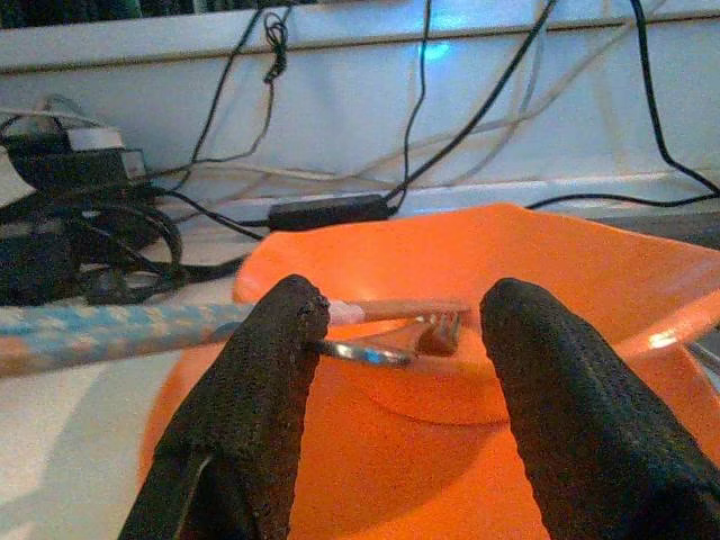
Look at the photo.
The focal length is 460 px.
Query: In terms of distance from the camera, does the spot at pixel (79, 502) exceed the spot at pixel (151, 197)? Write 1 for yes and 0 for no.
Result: 0
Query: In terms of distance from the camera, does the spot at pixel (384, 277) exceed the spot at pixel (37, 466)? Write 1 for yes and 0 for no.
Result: 1
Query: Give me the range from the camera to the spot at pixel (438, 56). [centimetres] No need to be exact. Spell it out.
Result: Forty-nine centimetres.
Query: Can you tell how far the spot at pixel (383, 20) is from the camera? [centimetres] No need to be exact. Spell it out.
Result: Forty-seven centimetres.
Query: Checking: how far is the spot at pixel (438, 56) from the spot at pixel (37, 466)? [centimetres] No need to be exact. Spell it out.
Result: Forty-nine centimetres.
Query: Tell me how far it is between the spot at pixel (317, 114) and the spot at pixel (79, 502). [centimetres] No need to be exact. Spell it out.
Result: Forty-four centimetres.
